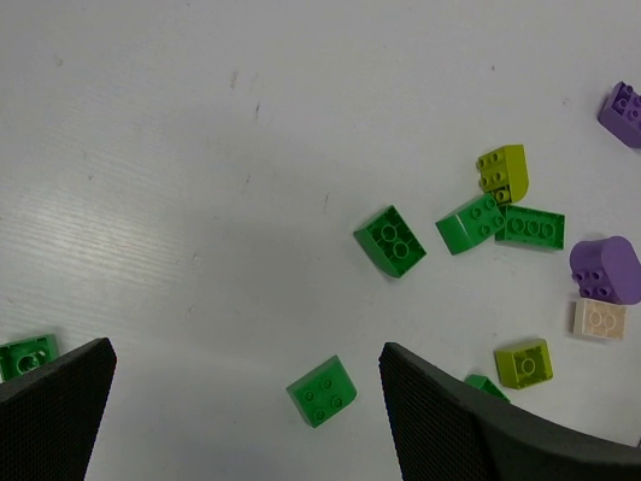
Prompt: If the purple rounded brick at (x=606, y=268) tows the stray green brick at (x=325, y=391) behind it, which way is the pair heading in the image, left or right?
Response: Right

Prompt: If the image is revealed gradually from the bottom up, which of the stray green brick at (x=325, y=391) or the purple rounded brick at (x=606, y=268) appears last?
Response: The purple rounded brick

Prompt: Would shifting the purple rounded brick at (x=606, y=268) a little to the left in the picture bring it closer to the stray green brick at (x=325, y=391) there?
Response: Yes

